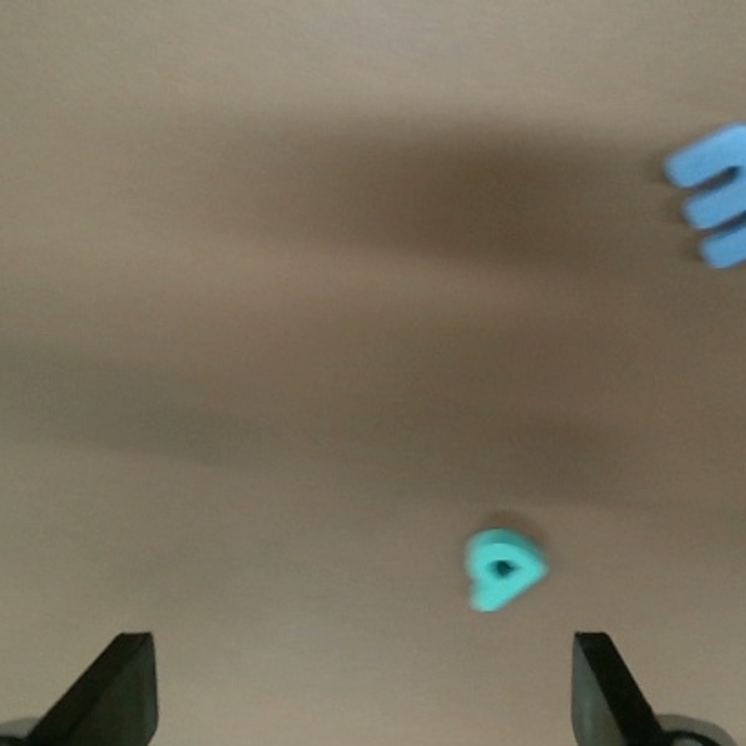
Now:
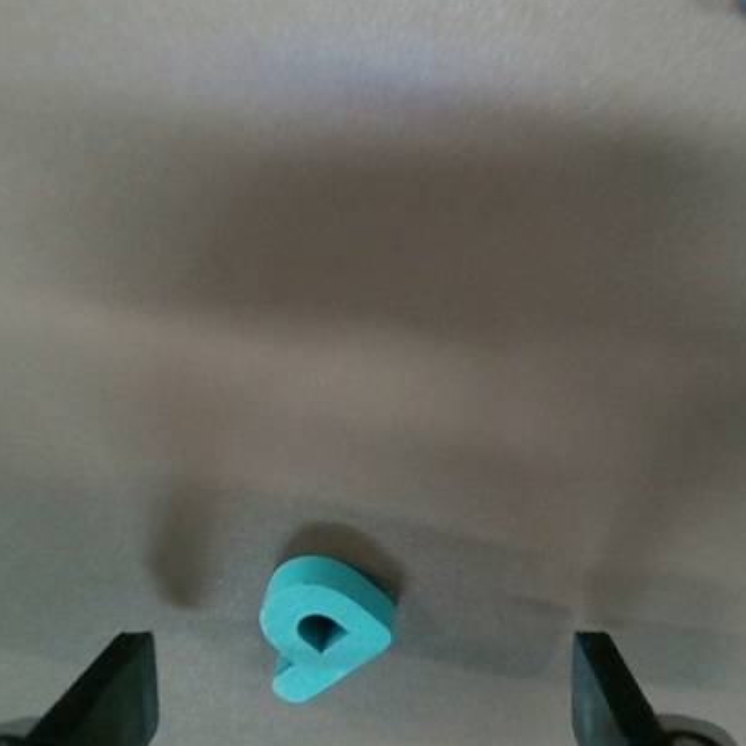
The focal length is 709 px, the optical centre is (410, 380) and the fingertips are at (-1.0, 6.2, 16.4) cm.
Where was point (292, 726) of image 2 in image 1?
[481, 627]
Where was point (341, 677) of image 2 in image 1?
[515, 595]
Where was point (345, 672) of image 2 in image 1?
[518, 592]
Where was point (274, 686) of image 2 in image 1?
[473, 602]
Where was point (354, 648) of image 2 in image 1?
[523, 578]
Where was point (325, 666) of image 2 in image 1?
[504, 590]
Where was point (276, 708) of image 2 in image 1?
[469, 615]
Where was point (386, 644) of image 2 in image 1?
[544, 573]
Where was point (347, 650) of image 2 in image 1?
[519, 579]
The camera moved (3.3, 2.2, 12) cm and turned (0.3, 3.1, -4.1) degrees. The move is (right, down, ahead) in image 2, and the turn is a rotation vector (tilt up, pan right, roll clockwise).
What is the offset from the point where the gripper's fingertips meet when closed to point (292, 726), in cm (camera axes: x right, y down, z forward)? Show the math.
In image 1: (481, 627)
Lens distortion: small
Without the rotation = (481, 627) rotated by (-0.3, -3.1, 4.1) degrees = (425, 633)
Shift in x = 425 - 292 = 133 px
Pixels from centre = 425 - 410 = 15 px
Depth = (focal length × move right - pixels from centre × move ahead) / shift = (709 × 3.3 - 15 × 12) / 133 = (2339.7 - 180) / 133 = 2159.7 / 133 = 16.2 cm
Right of the camera = (x - centre x) × depth / focal length = (292 - 410) × 16.2 / 709 = -2.7 cm
Down from the camera = (y - centre y) × depth / focal length = (726 - 380) × 16.2 / 709 = 7.9 cm
Offset = (right, down, depth) - fingertips = (-2.7, 7.9, 16.2) - (-1.0, 6.2, 16.4) = (-1.7, 1.7, -0.2) cm
Would closing now pinch that exact spot? maybe
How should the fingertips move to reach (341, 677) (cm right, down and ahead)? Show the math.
In image 1: (515, 595)
Lens distortion: small
Without the rotation = (515, 595) rotated by (-0.3, -3.1, 4.1) degrees = (461, 603)
Shift in x = 461 - 341 = 120 px
Pixels from centre = 461 - 410 = 51 px
Depth = (focal length × move right - pixels from centre × move ahead) / shift = (709 × 3.3 - 51 × 12) / 120 = (2339.7 - 612) / 120 = 1727.7 / 120 = 14.4 cm
Right of the camera = (x - centre x) × depth / focal length = (341 - 410) × 14.4 / 709 = -1.4 cm
Down from the camera = (y - centre y) × depth / focal length = (677 - 380) × 14.4 / 709 = 6.0 cm
Offset = (right, down, depth) - fingertips = (-1.4, 6.0, 14.4) - (-1.0, 6.2, 16.4) = (-0.4, -0.2, -2.0) cm
Would closing now pinch that exact spot? yes
